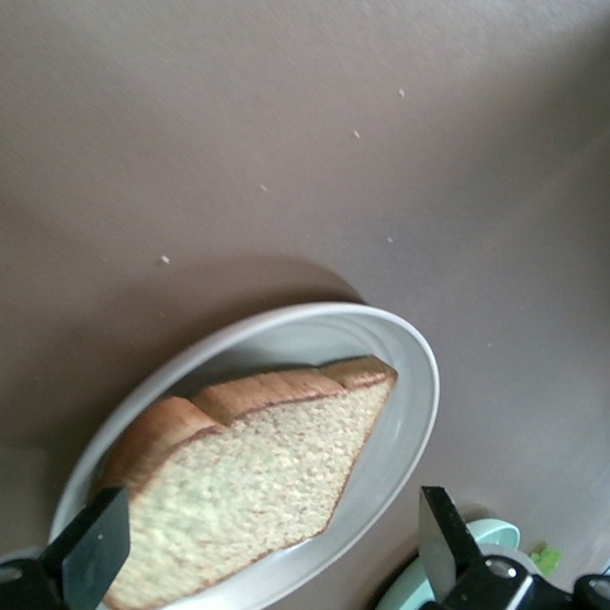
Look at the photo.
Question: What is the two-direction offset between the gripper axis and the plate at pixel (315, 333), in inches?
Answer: The gripper should go 0.6 inches right and 1.9 inches up.

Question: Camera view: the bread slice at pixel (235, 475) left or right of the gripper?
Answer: Left, as far as I can tell.

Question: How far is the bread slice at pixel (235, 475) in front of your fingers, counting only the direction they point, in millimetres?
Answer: Around 41 millimetres to go.

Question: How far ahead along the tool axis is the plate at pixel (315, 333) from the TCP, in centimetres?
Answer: 5.6 centimetres from the fingertips.

